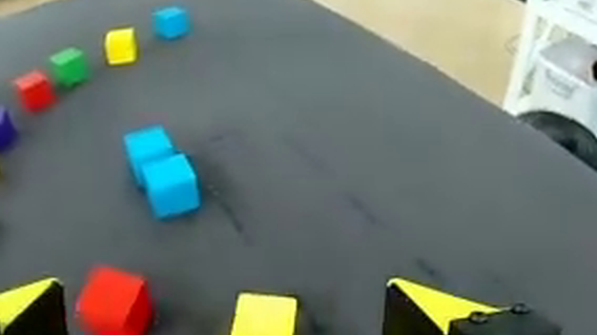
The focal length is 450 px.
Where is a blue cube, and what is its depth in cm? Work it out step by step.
Position in the image: (169, 178)
Edges: (164, 159), (179, 214)
Apparent size = sqrt((179 - 164)**2 + (214 - 159)**2) = 57 px
True size ~ 3.9 cm
Distance = focal length * true size / apparent size = 450 * 3.9 / 57 = 30.8 cm
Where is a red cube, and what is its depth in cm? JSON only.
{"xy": [112, 304], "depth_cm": 21.3}
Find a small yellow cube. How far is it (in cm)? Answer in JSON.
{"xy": [122, 41], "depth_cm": 49.6}
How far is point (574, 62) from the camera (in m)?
1.243
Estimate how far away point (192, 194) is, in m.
0.302
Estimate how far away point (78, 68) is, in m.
0.471
